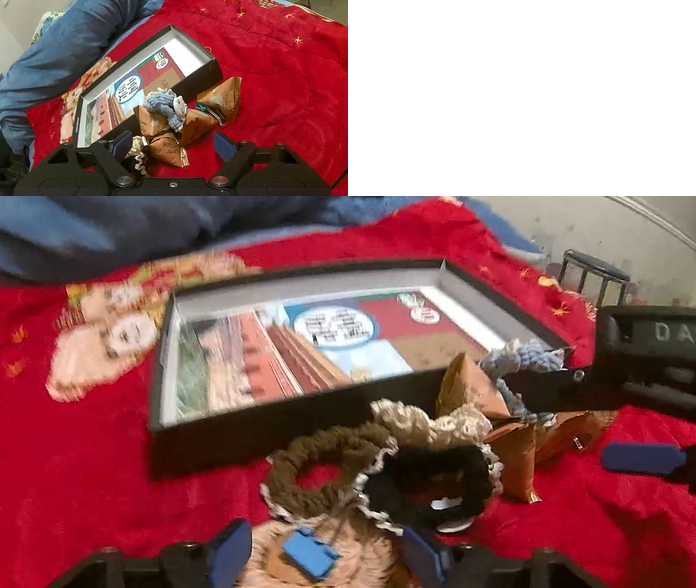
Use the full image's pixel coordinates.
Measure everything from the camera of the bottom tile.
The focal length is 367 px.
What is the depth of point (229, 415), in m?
0.194
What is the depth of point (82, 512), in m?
0.178
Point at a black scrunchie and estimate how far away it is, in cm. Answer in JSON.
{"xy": [427, 474], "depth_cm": 18.4}
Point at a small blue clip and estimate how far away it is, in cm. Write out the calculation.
Position in the image: (308, 558)
Edge pixels: (298, 568), (320, 539)
Size in pixels = √((320 − 298)² + (568 − 539)²) = 36 px
Actual size ≈ 1.7 cm
Depth = focal length × actual size / size in pixels = 367 × 1.7 / 36 = 17.3 cm
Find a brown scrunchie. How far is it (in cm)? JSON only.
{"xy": [320, 463], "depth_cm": 21.2}
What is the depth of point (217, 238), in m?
0.636
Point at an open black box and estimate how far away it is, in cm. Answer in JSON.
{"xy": [284, 440], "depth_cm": 21.8}
